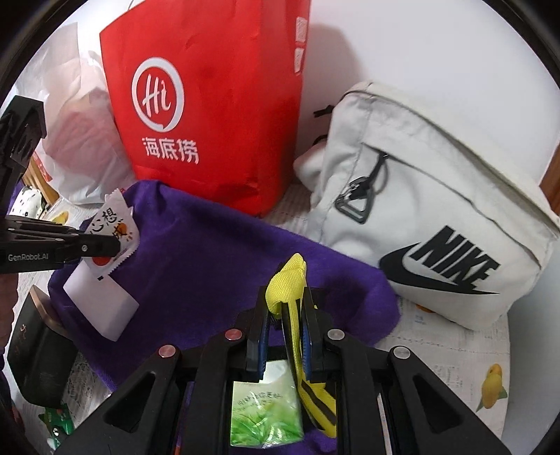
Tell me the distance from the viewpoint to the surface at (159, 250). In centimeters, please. 22.0
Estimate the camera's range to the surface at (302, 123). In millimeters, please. 258
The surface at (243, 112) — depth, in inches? 6.0
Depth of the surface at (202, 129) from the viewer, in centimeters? 17.0
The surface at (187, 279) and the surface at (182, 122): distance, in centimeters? 15.7
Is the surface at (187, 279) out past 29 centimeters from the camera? No.
